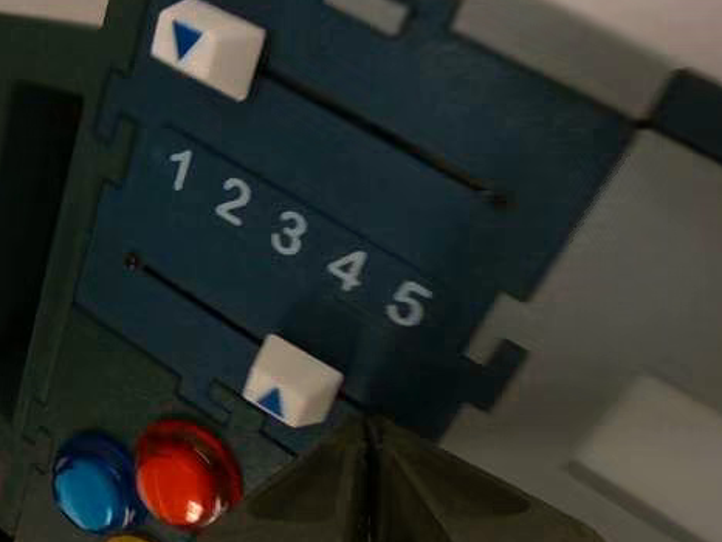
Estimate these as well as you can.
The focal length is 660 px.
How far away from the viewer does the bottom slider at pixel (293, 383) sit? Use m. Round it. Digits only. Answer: 0.14
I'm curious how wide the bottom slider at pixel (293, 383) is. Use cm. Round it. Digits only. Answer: 2
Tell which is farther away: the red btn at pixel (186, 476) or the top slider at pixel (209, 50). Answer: red btn
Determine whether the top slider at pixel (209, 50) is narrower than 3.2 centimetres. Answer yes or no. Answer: yes
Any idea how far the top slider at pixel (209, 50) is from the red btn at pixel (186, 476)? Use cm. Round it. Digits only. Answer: 10
